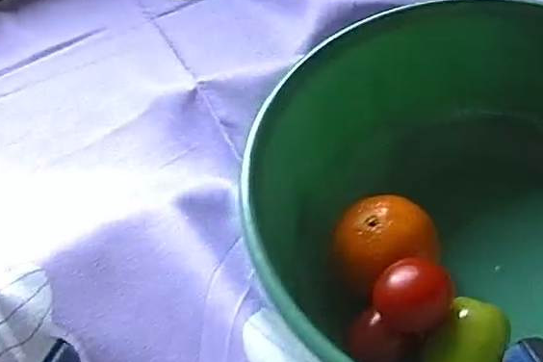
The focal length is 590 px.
From which side should air be blown at the purple flowered cloth seen at x=32, y=176 to move it away from the photo's middle, right or left?
Answer: right
Which vertical rule-of-thirds line is the green bowl seen at x=486, y=111 farther from: left or right?
Answer: left
